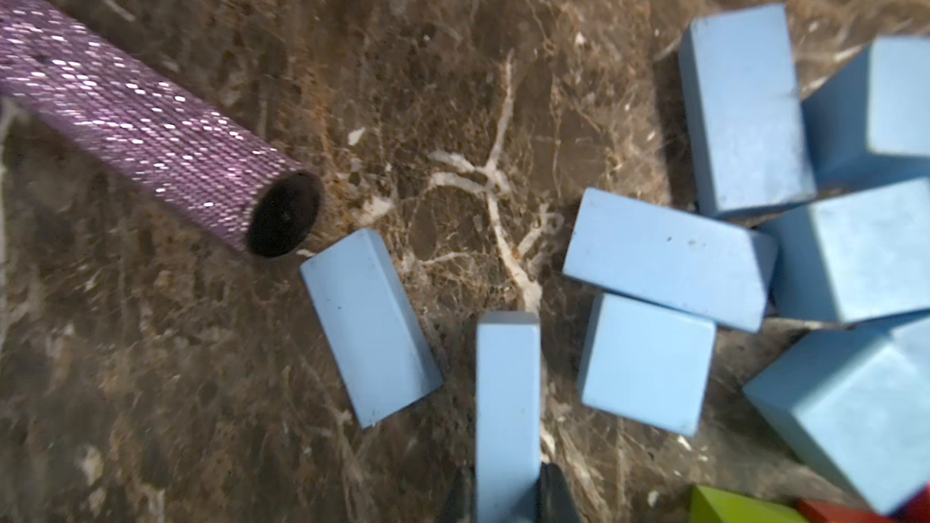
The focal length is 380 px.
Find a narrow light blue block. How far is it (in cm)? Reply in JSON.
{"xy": [385, 359], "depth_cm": 13.3}
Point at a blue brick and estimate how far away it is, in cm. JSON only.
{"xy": [741, 92], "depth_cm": 12.1}
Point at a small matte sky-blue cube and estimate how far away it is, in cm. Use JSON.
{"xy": [858, 411], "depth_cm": 9.5}
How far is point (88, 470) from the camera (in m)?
0.167
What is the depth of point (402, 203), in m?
0.154
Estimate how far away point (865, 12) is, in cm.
13.0
